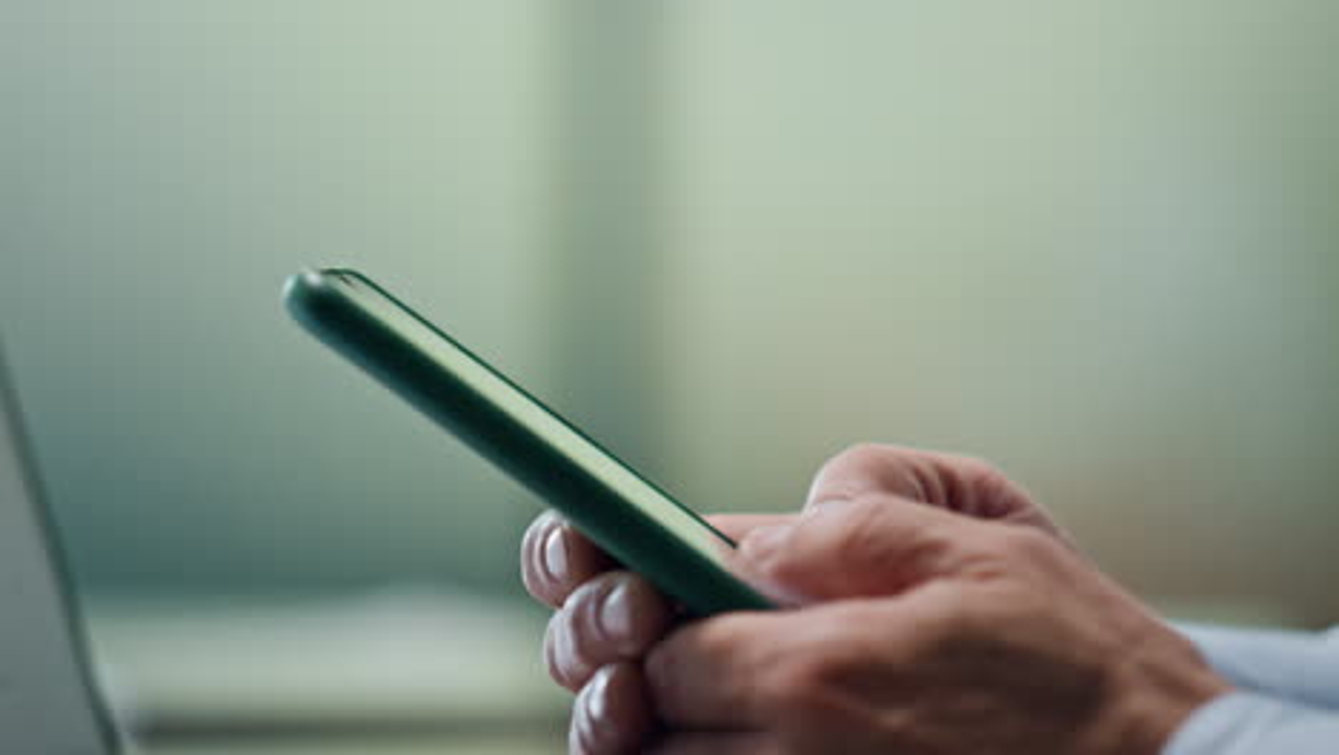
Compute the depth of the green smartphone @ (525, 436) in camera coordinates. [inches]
Roughly 14.8 in from the viewpoint.

